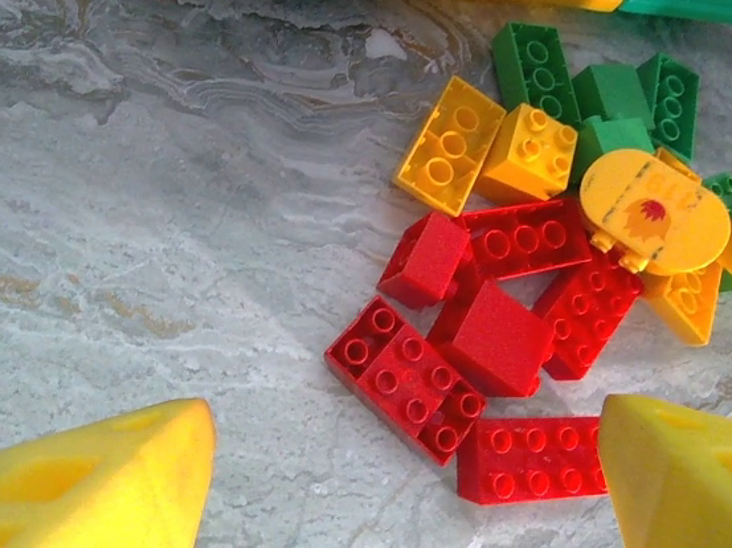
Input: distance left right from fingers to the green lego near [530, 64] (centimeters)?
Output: right: 6.5 centimeters
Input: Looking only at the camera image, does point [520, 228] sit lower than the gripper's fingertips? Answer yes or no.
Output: no
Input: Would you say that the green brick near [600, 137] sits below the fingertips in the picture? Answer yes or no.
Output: no
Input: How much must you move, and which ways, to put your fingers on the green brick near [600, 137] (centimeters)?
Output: right: 8.8 centimeters, then up: 0.9 centimeters, then forward: 16.1 centimeters
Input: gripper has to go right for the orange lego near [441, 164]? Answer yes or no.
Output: yes
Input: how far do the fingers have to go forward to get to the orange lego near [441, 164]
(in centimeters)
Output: roughly 15.4 centimeters
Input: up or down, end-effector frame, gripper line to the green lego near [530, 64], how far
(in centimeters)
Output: up: 3.4 centimeters
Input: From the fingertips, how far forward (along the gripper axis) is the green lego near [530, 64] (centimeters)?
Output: roughly 21.3 centimeters
